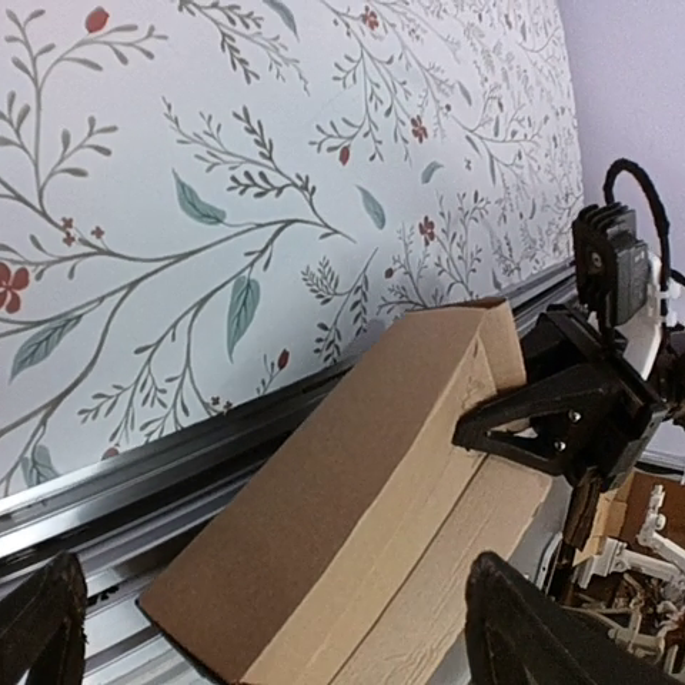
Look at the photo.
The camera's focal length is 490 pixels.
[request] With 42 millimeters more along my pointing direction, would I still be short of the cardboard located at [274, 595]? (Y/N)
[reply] N.
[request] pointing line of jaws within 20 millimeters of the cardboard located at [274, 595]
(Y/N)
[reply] N.
